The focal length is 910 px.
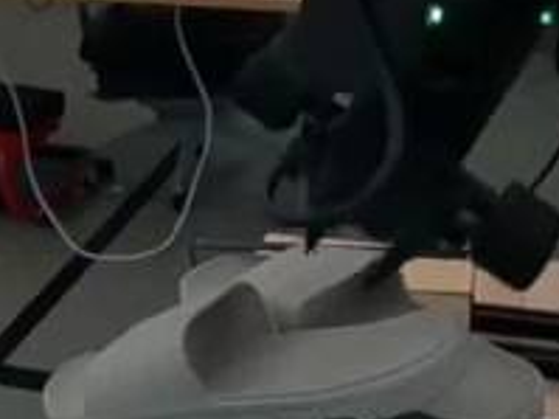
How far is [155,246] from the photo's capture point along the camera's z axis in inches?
103.58

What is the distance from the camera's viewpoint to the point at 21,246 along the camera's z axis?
269.5cm

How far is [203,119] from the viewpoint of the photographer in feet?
9.905

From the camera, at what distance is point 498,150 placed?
2994mm

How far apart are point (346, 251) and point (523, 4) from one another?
0.739 feet

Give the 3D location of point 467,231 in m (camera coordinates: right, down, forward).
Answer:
(0.097, 0.012, 0.460)

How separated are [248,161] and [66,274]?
29.35 inches

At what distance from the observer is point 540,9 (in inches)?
16.30

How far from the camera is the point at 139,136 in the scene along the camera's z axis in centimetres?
325.6

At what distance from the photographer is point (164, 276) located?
8.182ft

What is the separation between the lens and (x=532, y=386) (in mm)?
492

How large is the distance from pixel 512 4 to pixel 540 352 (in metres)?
0.458

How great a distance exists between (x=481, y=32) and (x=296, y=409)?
0.204 meters

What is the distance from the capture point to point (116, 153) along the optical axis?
3.165 m

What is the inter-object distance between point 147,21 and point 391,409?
7.452ft

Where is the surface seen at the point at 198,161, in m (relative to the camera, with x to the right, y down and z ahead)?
(-0.249, -0.144, 2.940)

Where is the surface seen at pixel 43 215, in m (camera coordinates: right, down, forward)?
(-0.700, 0.024, 2.813)
